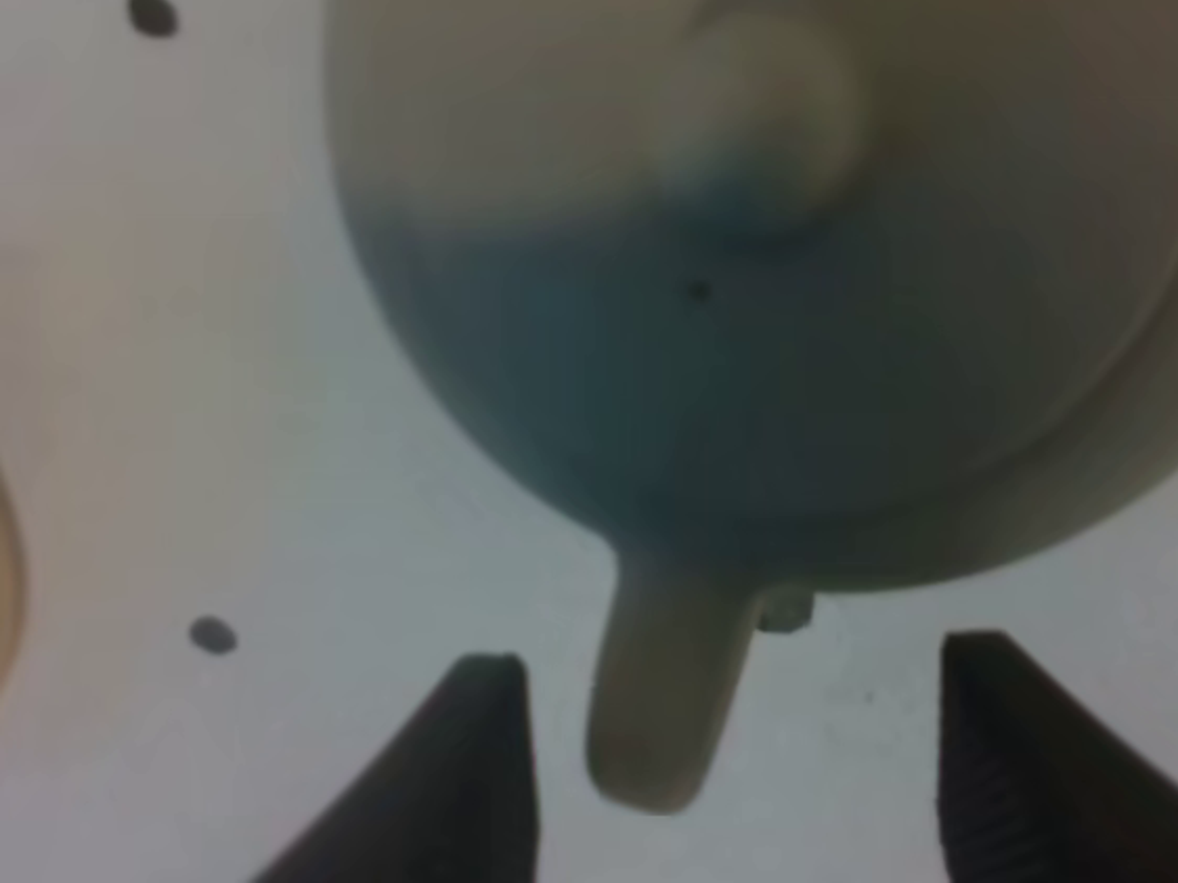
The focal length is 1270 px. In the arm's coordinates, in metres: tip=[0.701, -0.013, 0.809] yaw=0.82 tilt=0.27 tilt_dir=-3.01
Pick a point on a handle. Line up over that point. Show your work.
Handle: pixel (682, 619)
Going straight down, the gripper lands at: (765, 514)
Error right in the picture: about -0.011 m
Error up in the picture: about -0.016 m
Picture right, in the arm's axes = (cos(yaw), sin(yaw)) = (cos(0.82), sin(0.82)) = (0.682, 0.731)
Picture up, in the arm's axes = (-sin(yaw), cos(yaw)) = (-0.731, 0.682)
Move = error right * picture right + error up * picture up = -0.011 * (0.682, 0.731) + (-0.016) * (-0.731, 0.682) = (0.004, -0.019) m
New position = tip + move = (0.701, -0.013) + (0.004, -0.019) = (0.705, -0.032) m
Distance to move = sqrt(0.004^2 + (-0.019)^2) = 0.019 m
Lined up already (within 0.02 m)? 0.019 < 0.02, so yes
